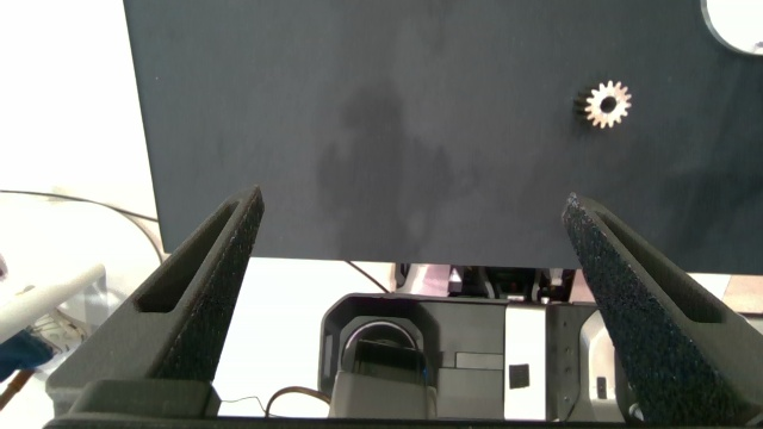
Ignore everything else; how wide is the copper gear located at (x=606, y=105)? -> 42 millimeters
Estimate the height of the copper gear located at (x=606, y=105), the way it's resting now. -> 25 millimeters
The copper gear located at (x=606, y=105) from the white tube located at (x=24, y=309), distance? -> 1383 millimeters
